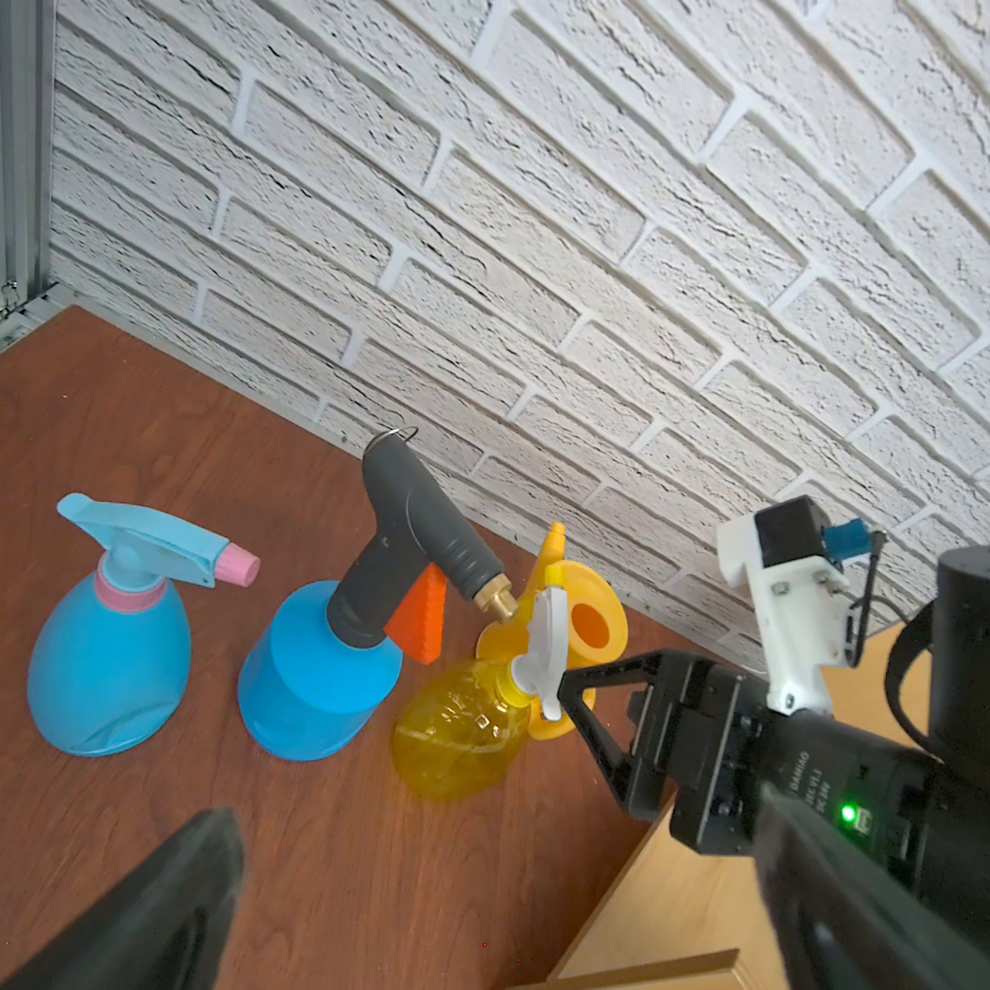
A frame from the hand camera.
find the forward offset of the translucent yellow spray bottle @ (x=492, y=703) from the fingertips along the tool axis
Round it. 10 in from the fingertips.
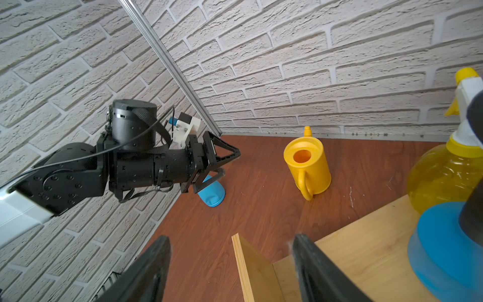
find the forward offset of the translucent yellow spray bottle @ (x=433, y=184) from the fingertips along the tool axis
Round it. 5 in from the fingertips.
